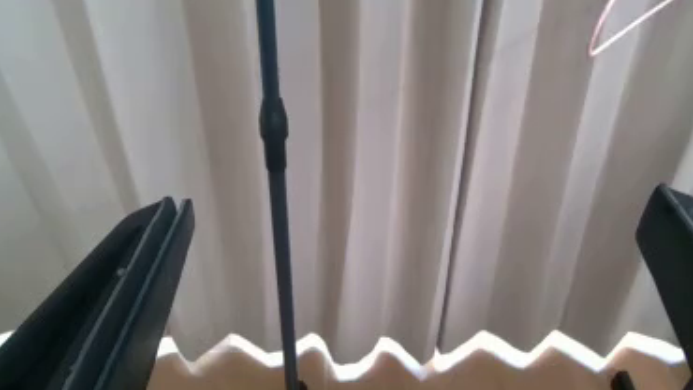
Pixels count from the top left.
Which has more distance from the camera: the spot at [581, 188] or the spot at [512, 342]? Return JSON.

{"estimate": "spot at [512, 342]"}

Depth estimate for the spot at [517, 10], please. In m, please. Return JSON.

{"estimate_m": 0.93}

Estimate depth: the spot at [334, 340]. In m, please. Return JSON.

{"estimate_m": 1.37}

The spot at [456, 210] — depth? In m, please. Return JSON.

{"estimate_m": 1.14}

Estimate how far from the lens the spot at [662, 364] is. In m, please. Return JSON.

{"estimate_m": 1.45}

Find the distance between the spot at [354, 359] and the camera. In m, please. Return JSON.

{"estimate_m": 1.43}

